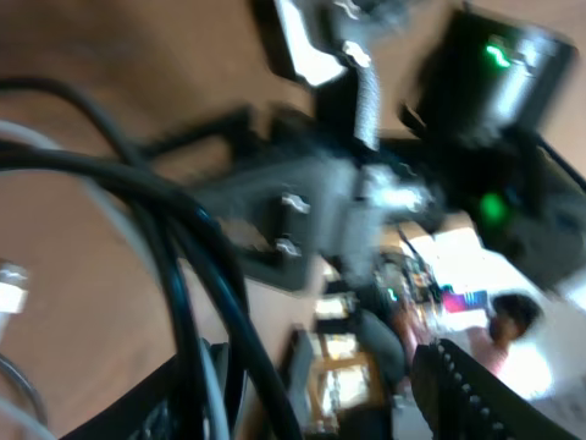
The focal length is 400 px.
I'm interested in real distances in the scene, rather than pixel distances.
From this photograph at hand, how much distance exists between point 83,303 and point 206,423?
9.45 inches

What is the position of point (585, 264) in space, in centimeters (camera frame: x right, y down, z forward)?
(17.6, 2.7, 22.4)

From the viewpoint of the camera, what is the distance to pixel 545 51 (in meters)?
0.182

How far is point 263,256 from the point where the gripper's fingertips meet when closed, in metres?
0.077

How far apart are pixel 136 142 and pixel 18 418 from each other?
0.227 meters

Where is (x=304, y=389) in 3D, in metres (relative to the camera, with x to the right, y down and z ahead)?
(0.018, 0.248, 0.581)

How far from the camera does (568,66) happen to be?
0.624 feet

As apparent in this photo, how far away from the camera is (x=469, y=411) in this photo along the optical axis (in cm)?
6.9

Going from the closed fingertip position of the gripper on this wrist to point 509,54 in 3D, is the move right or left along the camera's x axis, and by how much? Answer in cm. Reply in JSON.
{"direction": "right", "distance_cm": 9.7}

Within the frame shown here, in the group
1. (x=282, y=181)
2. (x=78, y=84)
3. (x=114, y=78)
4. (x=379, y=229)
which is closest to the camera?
(x=282, y=181)

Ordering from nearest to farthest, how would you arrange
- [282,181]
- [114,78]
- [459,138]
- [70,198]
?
1. [282,181]
2. [459,138]
3. [70,198]
4. [114,78]

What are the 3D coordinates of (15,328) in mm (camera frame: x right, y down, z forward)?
(-160, 63, 241)

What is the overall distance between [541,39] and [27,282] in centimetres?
31.4

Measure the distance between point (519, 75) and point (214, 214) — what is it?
161mm

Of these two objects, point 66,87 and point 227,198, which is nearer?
point 227,198

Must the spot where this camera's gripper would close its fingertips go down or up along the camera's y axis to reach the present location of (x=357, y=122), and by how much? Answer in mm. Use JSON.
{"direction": "up", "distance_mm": 78}

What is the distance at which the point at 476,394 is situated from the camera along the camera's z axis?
0.066 meters

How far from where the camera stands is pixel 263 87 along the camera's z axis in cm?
71.3

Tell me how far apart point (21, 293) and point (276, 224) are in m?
0.182

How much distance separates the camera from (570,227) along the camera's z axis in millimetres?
215

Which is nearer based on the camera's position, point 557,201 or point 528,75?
point 528,75

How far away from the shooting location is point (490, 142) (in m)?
0.211

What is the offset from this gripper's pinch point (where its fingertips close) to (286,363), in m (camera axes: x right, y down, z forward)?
(-0.015, 0.172, 0.475)

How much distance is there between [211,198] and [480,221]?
16.5 cm

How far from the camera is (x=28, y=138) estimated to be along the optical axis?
271 millimetres

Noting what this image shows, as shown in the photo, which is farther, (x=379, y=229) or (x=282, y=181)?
(x=379, y=229)

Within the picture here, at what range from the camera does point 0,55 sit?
264mm
